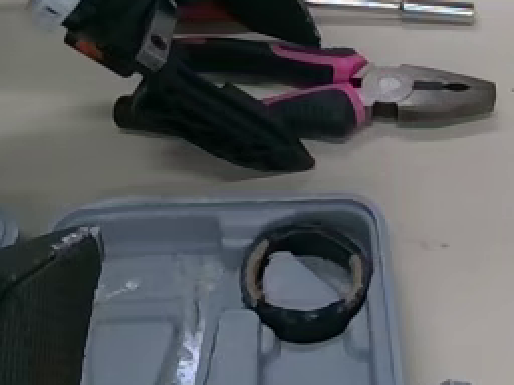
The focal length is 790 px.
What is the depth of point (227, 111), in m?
0.299
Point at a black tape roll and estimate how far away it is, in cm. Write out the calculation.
Position in the image: (300, 239)
Edges: (254, 243), (353, 315)
Size in pixels = sqrt((353 - 254)^2 + (315 - 243)^2) = 122 px
True size ≈ 4.4 cm
Distance from the camera = focal length * true size / size in pixels = 790 * 4.4 / 122 = 28.5 cm
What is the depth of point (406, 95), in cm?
32.5
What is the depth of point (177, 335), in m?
0.264
